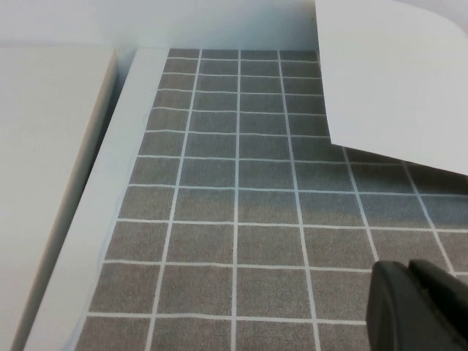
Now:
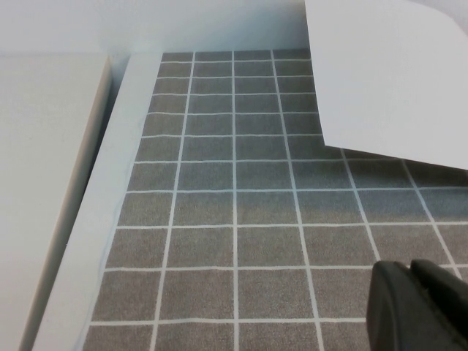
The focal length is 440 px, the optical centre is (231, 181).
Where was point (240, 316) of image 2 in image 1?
[237, 314]
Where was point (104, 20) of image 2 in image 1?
[113, 12]
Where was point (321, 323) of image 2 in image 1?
[318, 324]
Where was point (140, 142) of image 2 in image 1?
[144, 136]
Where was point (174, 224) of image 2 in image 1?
[175, 219]
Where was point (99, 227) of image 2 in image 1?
[100, 219]
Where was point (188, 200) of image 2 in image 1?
[189, 196]
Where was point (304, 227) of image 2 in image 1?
[305, 228]
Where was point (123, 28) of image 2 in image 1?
[131, 21]
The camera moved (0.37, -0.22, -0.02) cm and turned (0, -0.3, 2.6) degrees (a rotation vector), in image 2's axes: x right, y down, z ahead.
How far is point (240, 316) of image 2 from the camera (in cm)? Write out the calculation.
Match in image 1: (237, 314)
Lens distortion: small
Corrected for the turn = (237, 314) rotated by (0, 0.3, -2.6) degrees = (245, 314)
Disparity in x = 245 - 240 = 5 px, too small to triangulate
Estimated depth ≈ 27.3 cm
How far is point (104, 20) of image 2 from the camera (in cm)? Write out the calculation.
Match in image 1: (113, 12)
Lens distortion: small
Corrected for the turn = (113, 12) rotated by (0, 0.3, -2.6) degrees = (108, 18)
Disparity in x = 108 - 104 = 4 px, too small to triangulate
Estimated depth ≈ 53.7 cm
